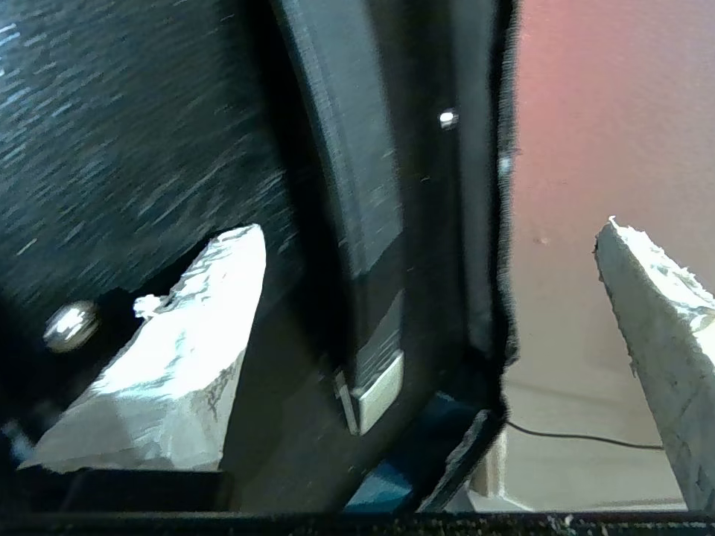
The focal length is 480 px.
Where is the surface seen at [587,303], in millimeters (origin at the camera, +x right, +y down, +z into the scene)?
(217, 33, 438)

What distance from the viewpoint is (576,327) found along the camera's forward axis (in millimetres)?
461

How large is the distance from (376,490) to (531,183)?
0.296 meters

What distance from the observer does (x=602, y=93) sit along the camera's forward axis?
33.6cm

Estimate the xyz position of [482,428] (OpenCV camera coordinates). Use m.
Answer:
(0.066, 0.085, 0.250)

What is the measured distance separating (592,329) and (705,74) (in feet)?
0.797

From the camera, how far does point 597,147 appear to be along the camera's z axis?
0.358 m

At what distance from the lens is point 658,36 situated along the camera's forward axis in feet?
0.974

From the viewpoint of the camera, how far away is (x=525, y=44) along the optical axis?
1.160 feet

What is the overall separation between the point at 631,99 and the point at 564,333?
23.9 cm

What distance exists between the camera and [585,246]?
1.341 feet

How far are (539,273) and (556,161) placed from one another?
0.117m

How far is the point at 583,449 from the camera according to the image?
21.10 inches

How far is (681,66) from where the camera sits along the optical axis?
0.973ft

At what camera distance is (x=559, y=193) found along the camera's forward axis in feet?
1.313

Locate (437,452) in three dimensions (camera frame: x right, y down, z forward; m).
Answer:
(0.041, 0.093, 0.239)

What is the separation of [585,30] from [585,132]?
0.073 meters

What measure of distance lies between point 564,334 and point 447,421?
0.913 feet
